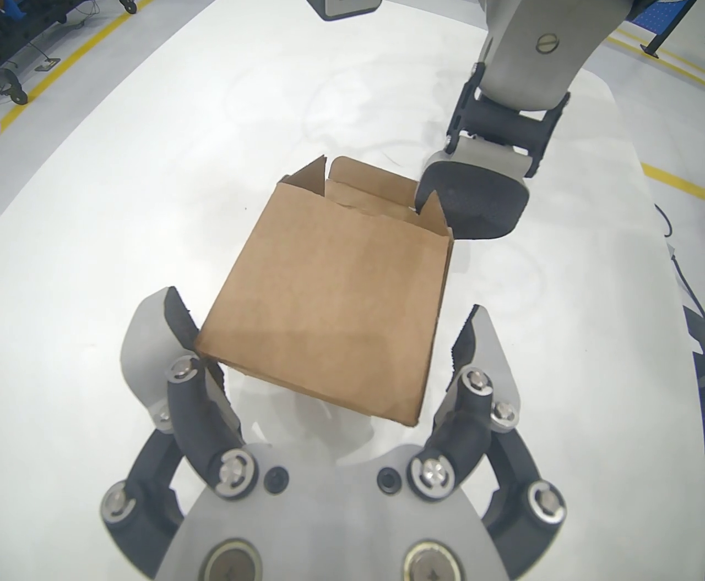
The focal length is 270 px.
Q: dist the spot at pixel (486,472) to the carton at (336,297)?
A: I'd say 152 mm.
Q: dist the spot at pixel (363,138) to the spot at pixel (511,138)?
A: I'd say 156 mm.
Q: dist the spot at pixel (401,150) to the spot at pixel (618,226)?
A: I'd say 231 mm.
Q: dist the spot at pixel (465,368) to the spot at pixel (276,433)?
A: I'd say 117 mm.
Q: Please compare the spot at pixel (465,368) and the spot at pixel (511,138) and say which is nearer to the camera.
A: I'd say the spot at pixel (465,368).
Q: How far off is the spot at pixel (363,138) from whoever took this picture?
A: Roughly 252 mm.
